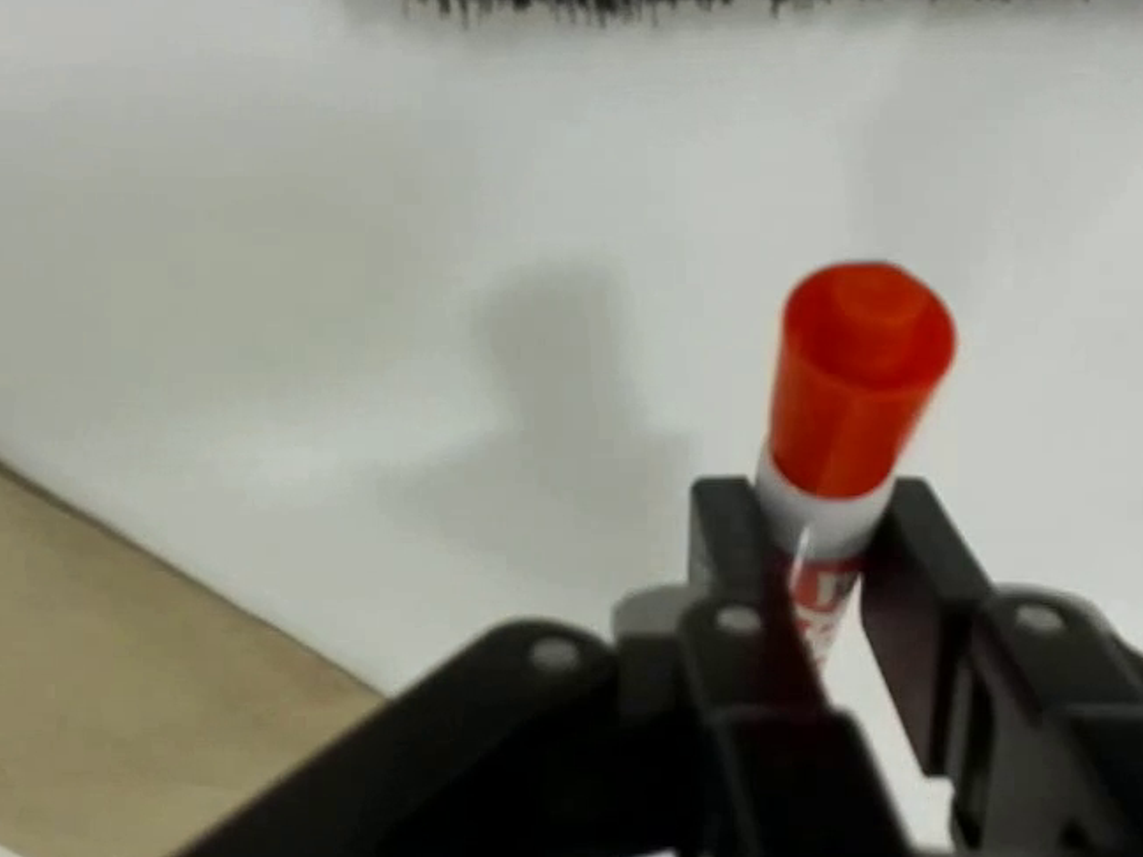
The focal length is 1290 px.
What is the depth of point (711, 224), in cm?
18.5
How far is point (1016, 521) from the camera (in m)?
0.21
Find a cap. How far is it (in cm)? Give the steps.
Position in the image: (865, 316)
Edge pixels: (778, 370), (933, 390)
Size in pixels = sqrt((933 - 778)^2 + (390 - 370)^2) = 156 px
Real size ≈ 1.6 cm
Depth = focal length * real size / size in pixels = 1290 * 1.6 / 156 = 13.2 cm
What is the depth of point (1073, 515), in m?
0.21
